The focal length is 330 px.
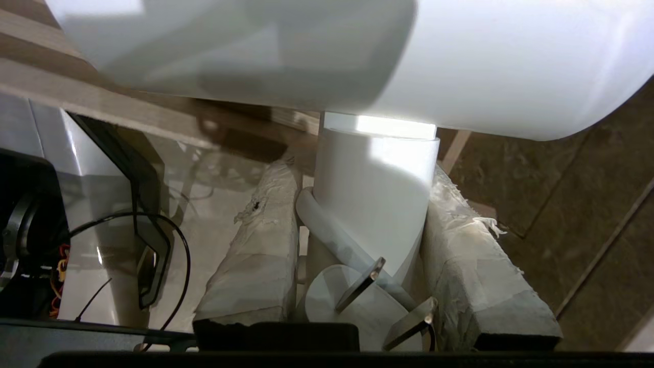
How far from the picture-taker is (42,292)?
0.51m

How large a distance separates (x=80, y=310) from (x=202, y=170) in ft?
1.16

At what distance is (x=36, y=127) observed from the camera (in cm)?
43.5

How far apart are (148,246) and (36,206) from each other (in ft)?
0.58

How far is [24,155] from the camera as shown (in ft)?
1.41

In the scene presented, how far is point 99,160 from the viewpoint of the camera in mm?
484

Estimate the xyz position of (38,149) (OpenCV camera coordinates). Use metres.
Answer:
(-0.391, -0.050, 0.440)

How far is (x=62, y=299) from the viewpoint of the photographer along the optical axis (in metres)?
0.50

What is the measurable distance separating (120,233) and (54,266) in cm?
10.0

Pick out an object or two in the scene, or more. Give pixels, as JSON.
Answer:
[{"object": "barrel", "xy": [486, 61]}]

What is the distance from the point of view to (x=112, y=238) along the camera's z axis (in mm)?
524

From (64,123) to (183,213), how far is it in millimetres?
371

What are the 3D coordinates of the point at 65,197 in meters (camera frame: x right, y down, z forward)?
(-0.377, 0.016, 0.467)

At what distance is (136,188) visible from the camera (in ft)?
1.79

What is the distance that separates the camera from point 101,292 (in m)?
0.53
